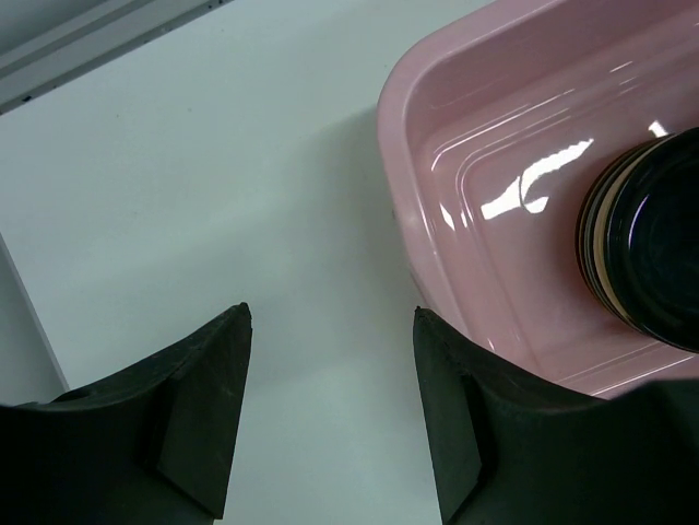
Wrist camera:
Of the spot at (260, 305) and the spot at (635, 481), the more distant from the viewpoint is the spot at (260, 305).
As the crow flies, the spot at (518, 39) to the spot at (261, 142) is 215 millimetres.
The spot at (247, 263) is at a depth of 375 millimetres.
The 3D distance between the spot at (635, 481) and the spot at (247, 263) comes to 356 millimetres.
